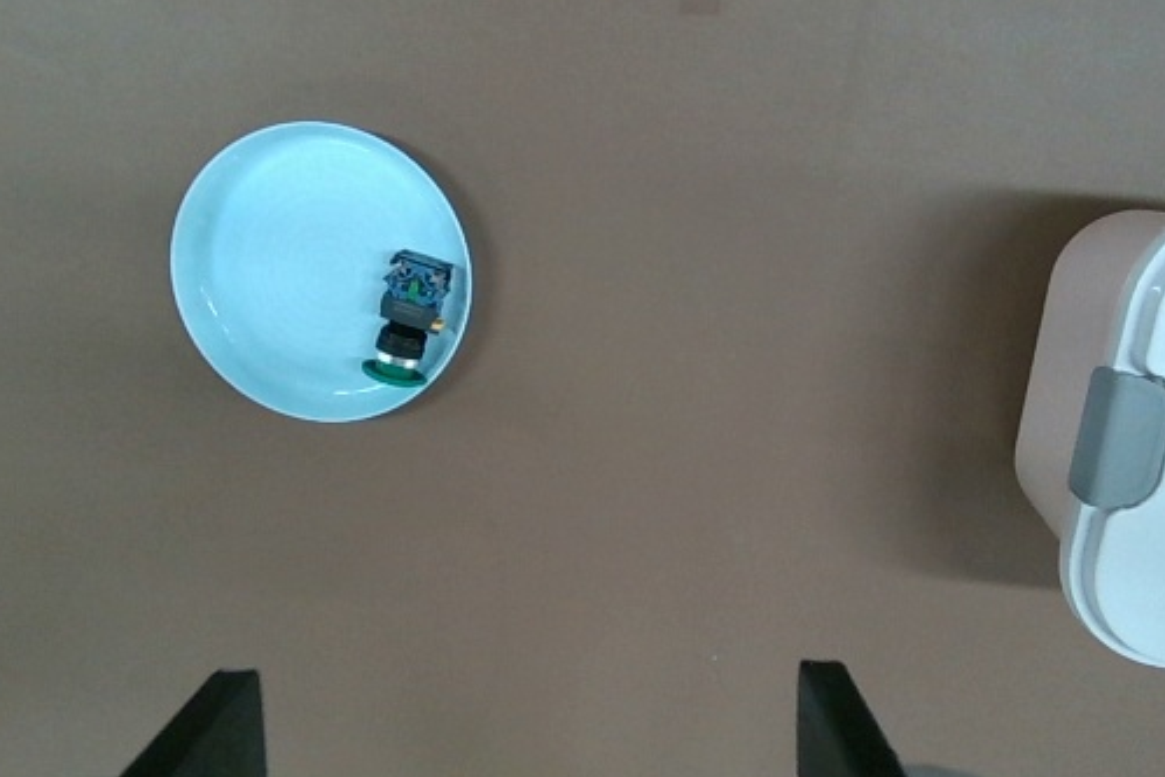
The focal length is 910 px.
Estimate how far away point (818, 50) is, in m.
0.520
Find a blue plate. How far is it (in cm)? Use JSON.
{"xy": [285, 281], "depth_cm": 56.2}
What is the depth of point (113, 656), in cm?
63.6
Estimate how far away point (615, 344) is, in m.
0.567
